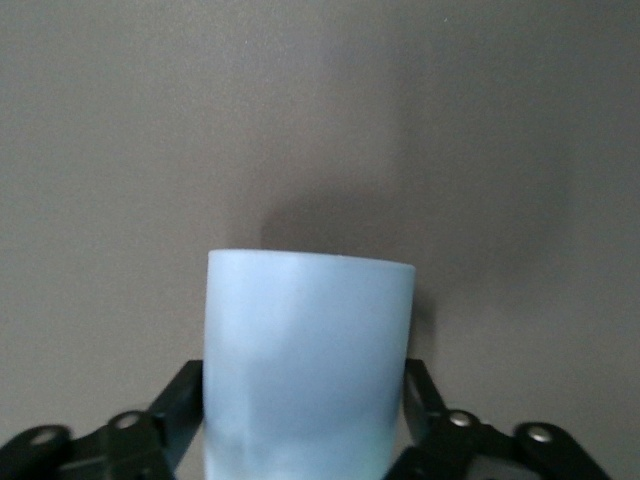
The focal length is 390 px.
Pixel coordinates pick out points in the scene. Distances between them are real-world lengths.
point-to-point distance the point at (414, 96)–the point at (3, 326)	0.235 m
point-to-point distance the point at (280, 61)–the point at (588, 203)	0.159 m
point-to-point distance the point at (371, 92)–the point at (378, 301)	0.111 m
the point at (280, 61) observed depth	0.184 m
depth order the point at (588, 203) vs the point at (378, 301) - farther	the point at (588, 203)
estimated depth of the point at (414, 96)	0.181 m
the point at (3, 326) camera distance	0.196 m
